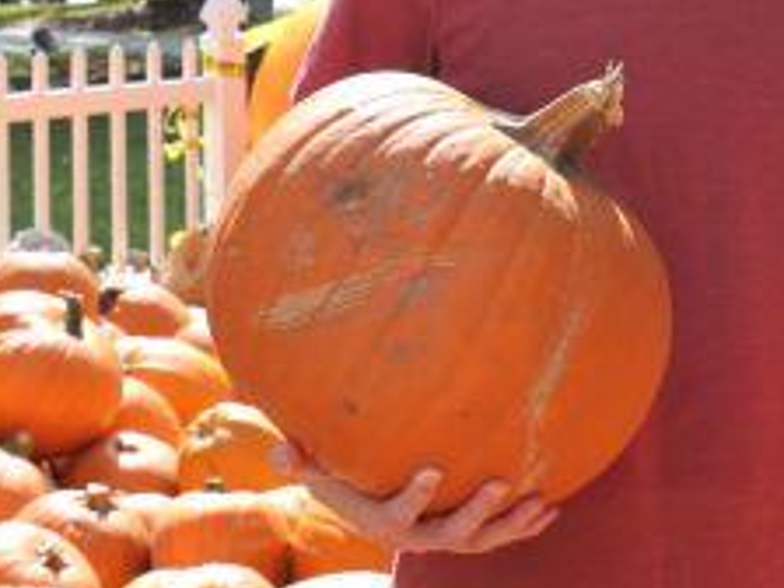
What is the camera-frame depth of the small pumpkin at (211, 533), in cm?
414.8
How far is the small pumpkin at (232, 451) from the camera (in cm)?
453.9
